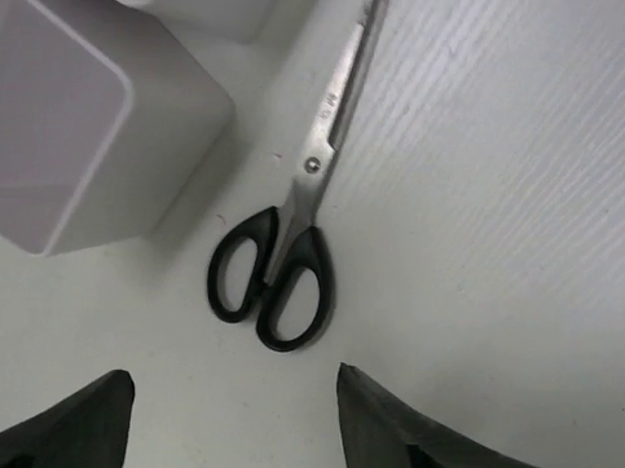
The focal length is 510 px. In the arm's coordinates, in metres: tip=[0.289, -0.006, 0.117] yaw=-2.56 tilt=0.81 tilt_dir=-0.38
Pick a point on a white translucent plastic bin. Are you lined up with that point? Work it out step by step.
White translucent plastic bin: pixel (61, 115)
Where the gripper would land if lowered vertically: (354, 309)
Offset right in the image: about -0.112 m
Offset up in the image: about 0.086 m
Image right, in the arm's axes = (cos(yaw), sin(yaw)) = (cos(-2.56), sin(-2.56)) = (-0.836, -0.549)
Image up, in the arm's axes = (-sin(yaw), cos(yaw)) = (0.549, -0.836)
Move = offset right * image right + offset up * image up = -0.112 * (-0.836, -0.549) + 0.086 * (0.549, -0.836) = (0.141, -0.010) m
New position = tip + move = (0.289, -0.006) + (0.141, -0.010) = (0.430, -0.016) m
Distance to move = sqrt(0.141^2 + (-0.010)^2) = 0.141 m
Lined up (within 0.02 m)? 0.141 >= 0.02, so no
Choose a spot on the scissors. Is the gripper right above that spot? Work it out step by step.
Scissors: pixel (294, 251)
Where the gripper would land if lowered vertically: (354, 309)
Offset right in the image: about -0.026 m
Offset up in the image: about 0.026 m
Image right, in the arm's axes = (cos(yaw), sin(yaw)) = (cos(-2.56), sin(-2.56)) = (-0.836, -0.549)
Image up, in the arm's axes = (-sin(yaw), cos(yaw)) = (0.549, -0.836)
Move = offset right * image right + offset up * image up = -0.026 * (-0.836, -0.549) + 0.026 * (0.549, -0.836) = (0.036, -0.007) m
New position = tip + move = (0.289, -0.006) + (0.036, -0.007) = (0.325, -0.013) m
Distance to move = sqrt(0.036^2 + (-0.007)^2) = 0.037 m
Lined up (within 0.02 m)? 0.037 >= 0.02, so no
